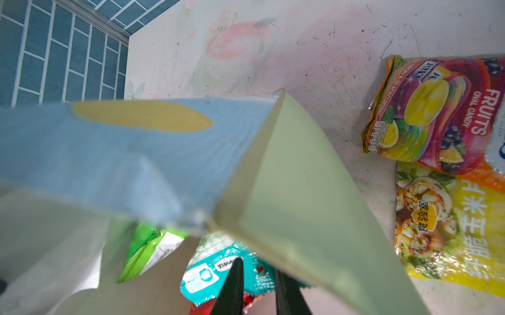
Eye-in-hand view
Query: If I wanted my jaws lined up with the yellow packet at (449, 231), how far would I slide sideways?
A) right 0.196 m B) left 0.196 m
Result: A
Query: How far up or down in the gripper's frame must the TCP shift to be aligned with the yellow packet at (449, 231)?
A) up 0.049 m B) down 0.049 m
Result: B
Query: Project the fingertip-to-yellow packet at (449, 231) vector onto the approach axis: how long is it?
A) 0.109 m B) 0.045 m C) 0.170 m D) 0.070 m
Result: D
